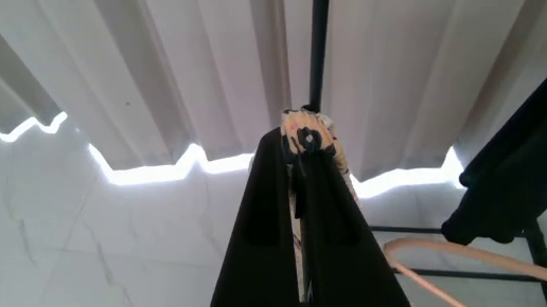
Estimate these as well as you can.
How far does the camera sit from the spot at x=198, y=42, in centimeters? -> Estimated at 95.8 cm.
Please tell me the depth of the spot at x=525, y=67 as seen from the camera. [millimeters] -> Around 918 mm.
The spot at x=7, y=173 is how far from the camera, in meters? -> 1.413 m or so.
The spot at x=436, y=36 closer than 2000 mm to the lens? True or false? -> True
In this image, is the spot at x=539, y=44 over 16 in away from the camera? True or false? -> True
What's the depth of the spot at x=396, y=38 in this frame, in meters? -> The camera is 0.867 m from the spot at x=396, y=38.
